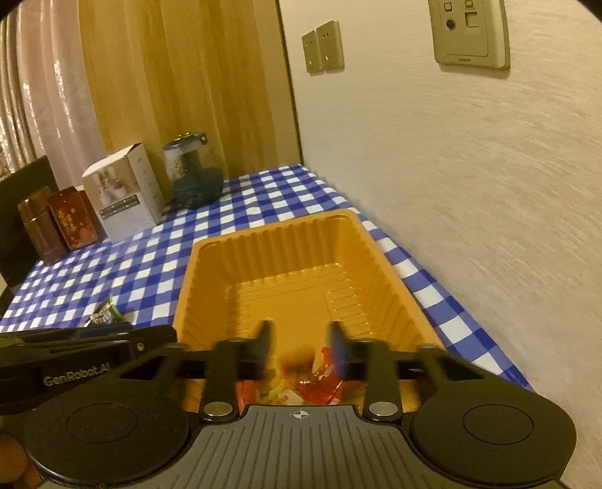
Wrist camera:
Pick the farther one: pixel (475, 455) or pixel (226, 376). pixel (226, 376)
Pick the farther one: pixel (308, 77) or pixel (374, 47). pixel (308, 77)
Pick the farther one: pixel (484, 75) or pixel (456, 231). pixel (456, 231)
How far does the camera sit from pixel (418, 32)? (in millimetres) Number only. 194
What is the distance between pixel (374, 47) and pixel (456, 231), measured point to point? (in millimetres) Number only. 249
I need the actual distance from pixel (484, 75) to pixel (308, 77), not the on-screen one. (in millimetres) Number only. 449
